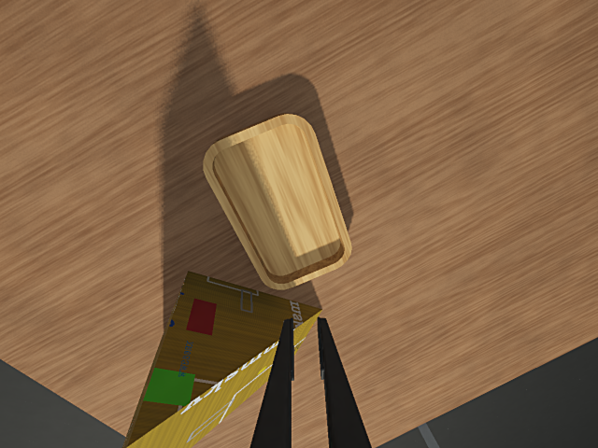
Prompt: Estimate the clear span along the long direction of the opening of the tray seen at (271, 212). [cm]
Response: 11.5 centimetres

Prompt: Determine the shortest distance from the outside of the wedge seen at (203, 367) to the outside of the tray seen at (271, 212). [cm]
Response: 1.8 centimetres

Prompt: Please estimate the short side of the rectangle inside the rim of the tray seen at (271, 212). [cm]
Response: 6.6 centimetres

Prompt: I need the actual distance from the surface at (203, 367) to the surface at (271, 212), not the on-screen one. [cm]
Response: 11.1 centimetres

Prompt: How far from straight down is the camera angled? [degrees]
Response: 26°

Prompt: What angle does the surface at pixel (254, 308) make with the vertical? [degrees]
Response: 0°

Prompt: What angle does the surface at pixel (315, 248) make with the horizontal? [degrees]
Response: 0°

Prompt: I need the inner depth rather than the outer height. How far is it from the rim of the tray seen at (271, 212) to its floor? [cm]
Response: 1.2 centimetres

